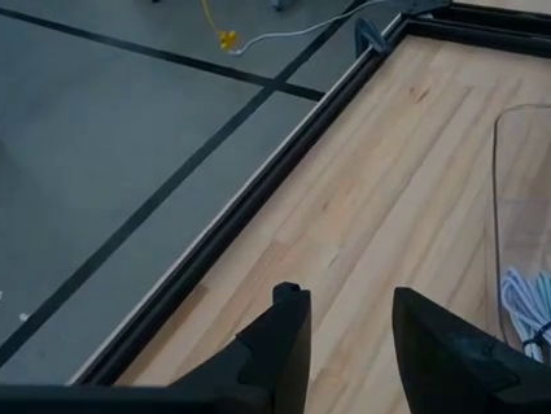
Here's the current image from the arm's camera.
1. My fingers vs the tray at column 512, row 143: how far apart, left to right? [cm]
21 cm to the right
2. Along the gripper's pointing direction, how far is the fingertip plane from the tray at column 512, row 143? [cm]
39 cm
